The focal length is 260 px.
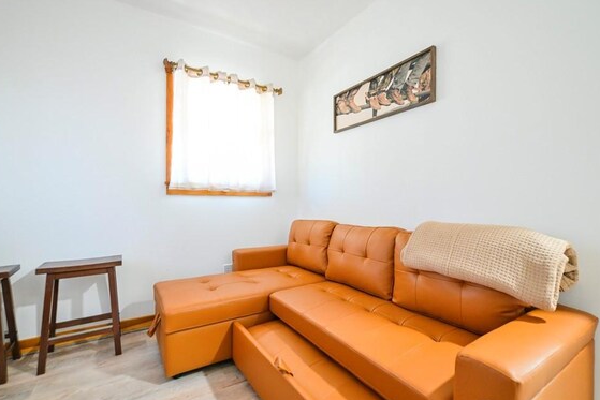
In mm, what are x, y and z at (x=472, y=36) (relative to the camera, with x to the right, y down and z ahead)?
(965, -912, 1483)

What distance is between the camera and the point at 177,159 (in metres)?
2.17

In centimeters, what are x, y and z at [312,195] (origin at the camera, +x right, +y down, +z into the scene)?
(13, -4, 273)

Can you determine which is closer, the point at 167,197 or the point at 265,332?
the point at 265,332

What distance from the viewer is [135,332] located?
1.97 m

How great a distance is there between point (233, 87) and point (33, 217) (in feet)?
5.97

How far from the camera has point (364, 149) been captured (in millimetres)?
2138

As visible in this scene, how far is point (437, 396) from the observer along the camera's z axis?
2.47 feet

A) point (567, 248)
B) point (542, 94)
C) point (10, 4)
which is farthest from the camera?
point (10, 4)

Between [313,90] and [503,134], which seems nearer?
[503,134]

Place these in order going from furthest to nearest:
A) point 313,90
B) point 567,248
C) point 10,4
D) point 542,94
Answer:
point 313,90, point 10,4, point 542,94, point 567,248

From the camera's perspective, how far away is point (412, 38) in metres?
1.79

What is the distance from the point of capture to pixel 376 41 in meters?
2.04

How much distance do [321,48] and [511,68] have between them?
1.75m

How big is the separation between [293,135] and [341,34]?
3.42ft

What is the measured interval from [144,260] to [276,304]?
50.0 inches

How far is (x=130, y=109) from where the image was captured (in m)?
2.05

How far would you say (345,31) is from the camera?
2316 millimetres

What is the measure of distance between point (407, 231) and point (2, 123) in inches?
108

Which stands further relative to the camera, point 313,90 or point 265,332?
point 313,90

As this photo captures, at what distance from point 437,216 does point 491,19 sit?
1096mm

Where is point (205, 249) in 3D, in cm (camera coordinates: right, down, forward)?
(-88, 46, 237)

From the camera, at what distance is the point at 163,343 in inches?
54.7
